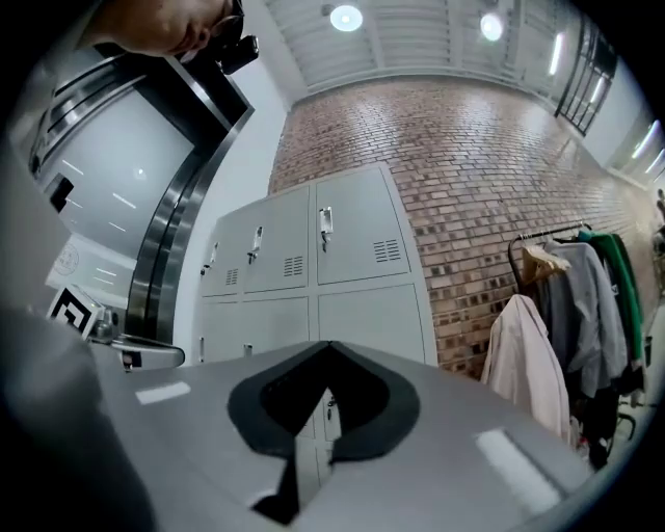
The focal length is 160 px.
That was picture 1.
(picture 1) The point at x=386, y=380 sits 5.8cm from the camera.
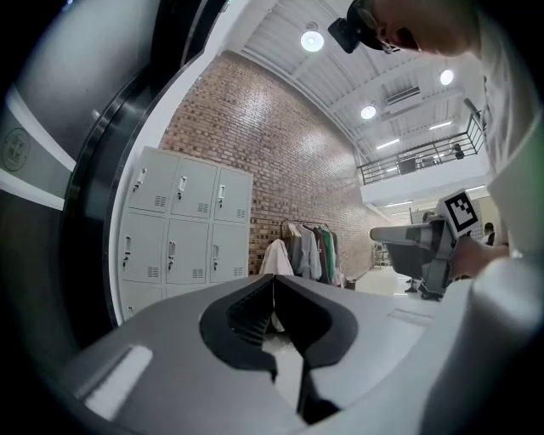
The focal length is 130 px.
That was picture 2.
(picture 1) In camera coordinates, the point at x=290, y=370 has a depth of 6.4cm.
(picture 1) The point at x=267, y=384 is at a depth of 5.1cm.
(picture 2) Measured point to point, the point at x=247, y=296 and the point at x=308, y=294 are 3.9cm apart.
